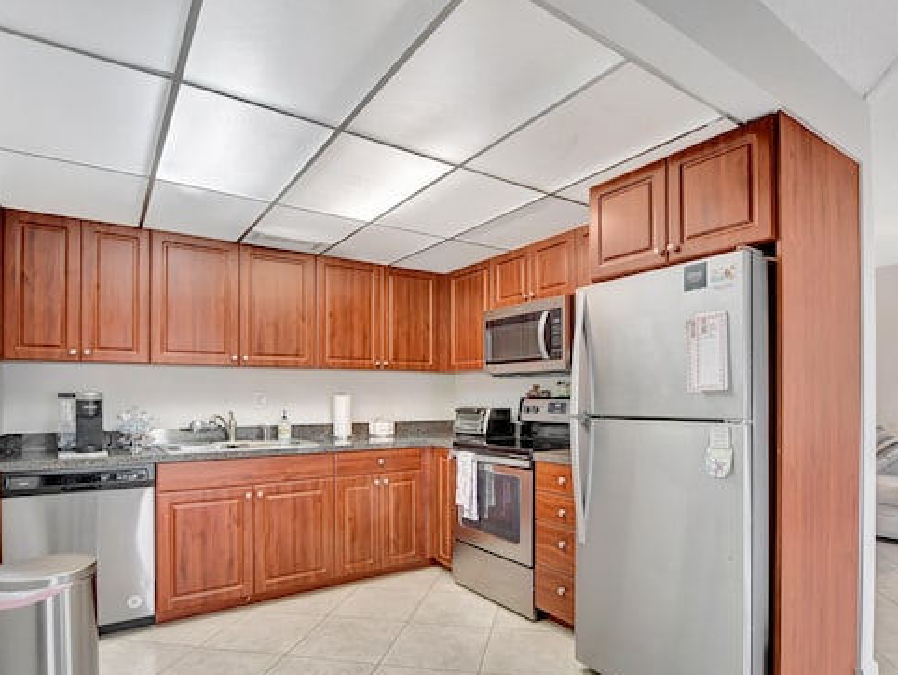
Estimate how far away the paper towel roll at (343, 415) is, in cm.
413.3
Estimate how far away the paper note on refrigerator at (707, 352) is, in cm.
189.3
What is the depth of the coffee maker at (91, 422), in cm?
311.5
